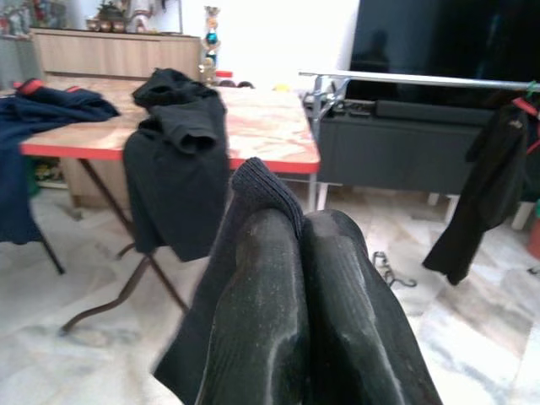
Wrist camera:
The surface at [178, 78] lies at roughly 75.4 cm from the camera.
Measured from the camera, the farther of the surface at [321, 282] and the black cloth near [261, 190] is the black cloth near [261, 190].
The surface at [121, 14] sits 149.8 cm from the camera.
